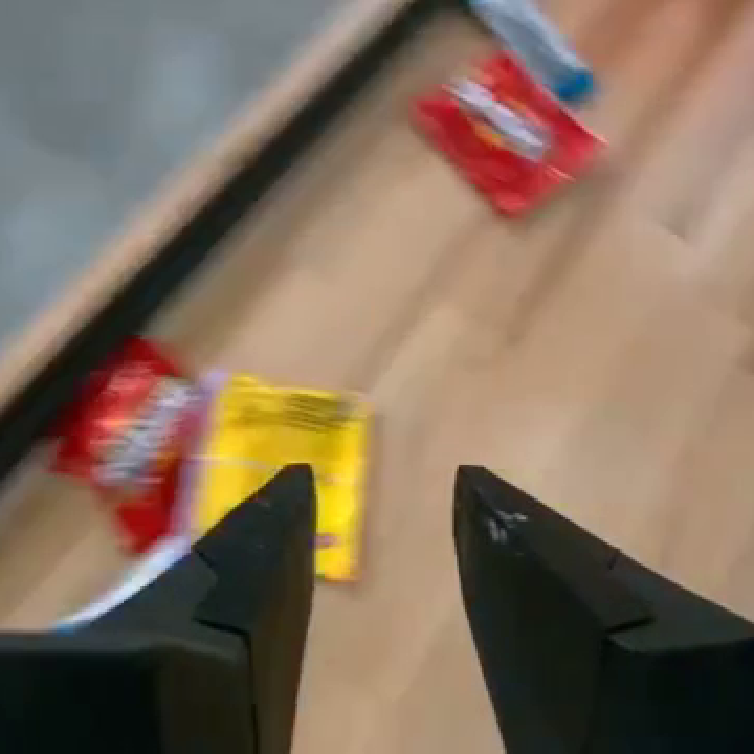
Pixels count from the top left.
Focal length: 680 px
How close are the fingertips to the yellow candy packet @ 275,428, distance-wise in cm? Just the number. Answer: 18.5
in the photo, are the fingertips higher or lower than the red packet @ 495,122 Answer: lower
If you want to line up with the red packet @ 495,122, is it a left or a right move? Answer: right
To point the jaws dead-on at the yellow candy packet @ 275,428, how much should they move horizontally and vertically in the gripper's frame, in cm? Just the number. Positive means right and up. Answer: -3.4, -6.3
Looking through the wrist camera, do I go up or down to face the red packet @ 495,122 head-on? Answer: up
